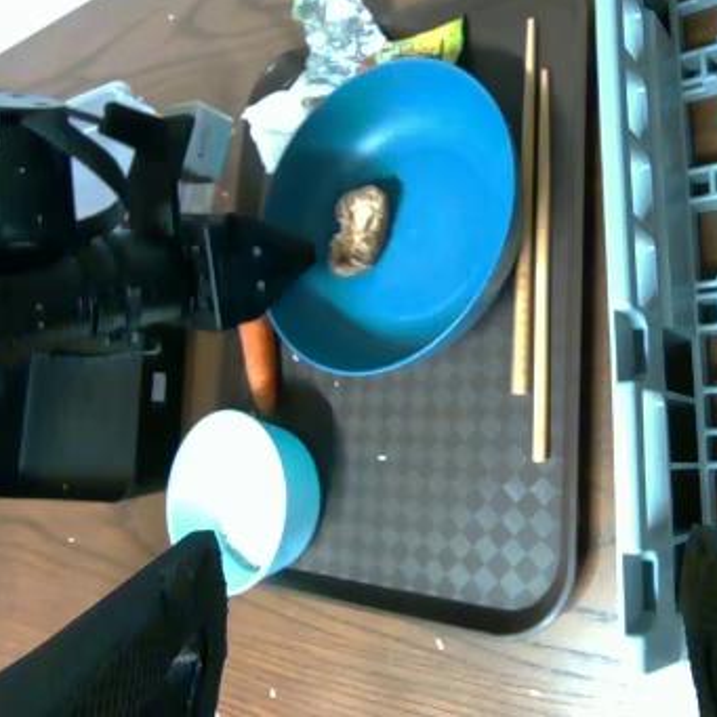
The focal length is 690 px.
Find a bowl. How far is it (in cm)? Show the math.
Location: (404, 131)
Endpoints: (381, 65), (400, 365)
Size in the image = √((400 - 381)² + (365 - 65)²) = 301 px
Physical size ≈ 19.4 cm
Depth = focal length · physical size / size in the image = 690 · 19.4 / 301 = 44.5 cm
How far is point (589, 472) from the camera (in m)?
0.372
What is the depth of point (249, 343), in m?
0.507
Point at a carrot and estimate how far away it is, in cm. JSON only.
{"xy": [253, 369], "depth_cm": 50.3}
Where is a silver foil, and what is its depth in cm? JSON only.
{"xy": [343, 34], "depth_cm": 49.6}
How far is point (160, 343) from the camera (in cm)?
55.6
